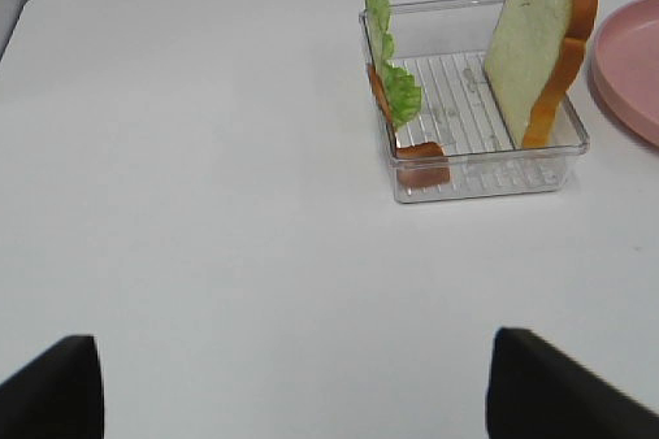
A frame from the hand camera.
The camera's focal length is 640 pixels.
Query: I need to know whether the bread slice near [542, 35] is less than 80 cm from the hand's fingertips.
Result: yes
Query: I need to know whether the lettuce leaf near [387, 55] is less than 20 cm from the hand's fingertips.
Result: no
